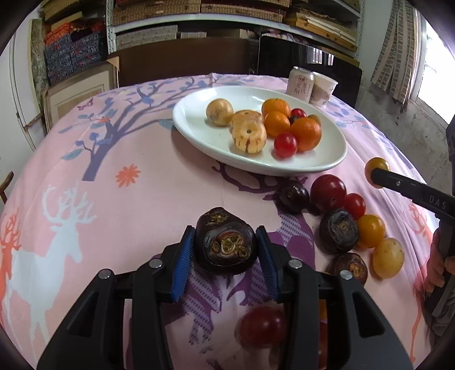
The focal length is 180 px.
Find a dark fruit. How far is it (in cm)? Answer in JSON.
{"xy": [225, 240], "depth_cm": 10.3}
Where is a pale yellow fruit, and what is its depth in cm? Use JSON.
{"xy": [220, 111], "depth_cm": 22.2}
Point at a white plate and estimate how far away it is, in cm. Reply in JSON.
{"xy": [330, 156], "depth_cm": 20.0}
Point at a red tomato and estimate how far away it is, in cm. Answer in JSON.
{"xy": [327, 193], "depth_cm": 14.2}
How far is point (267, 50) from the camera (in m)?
2.139
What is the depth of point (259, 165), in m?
0.146
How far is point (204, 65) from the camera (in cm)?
87.6
